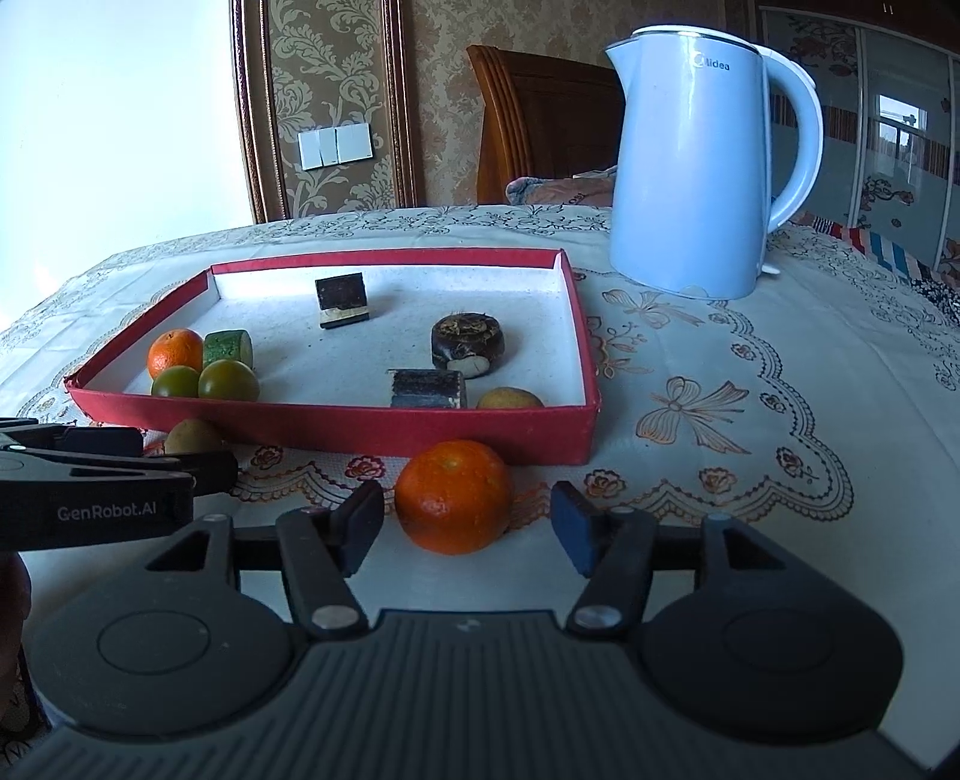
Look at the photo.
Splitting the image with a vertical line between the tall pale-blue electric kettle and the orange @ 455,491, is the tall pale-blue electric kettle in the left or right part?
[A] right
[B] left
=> A
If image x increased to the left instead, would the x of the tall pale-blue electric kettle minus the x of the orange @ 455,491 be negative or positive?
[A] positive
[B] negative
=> B
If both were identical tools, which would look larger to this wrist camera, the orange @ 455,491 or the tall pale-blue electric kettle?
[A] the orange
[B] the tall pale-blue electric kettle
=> A
